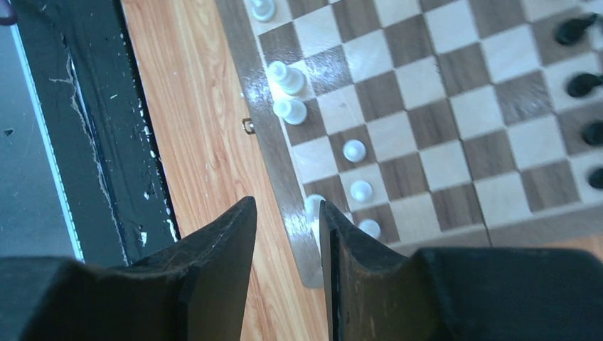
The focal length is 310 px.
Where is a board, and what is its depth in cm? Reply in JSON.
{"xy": [438, 74], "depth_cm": 21.1}
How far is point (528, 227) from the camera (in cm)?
20.6
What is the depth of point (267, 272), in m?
0.28
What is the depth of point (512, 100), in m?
0.20
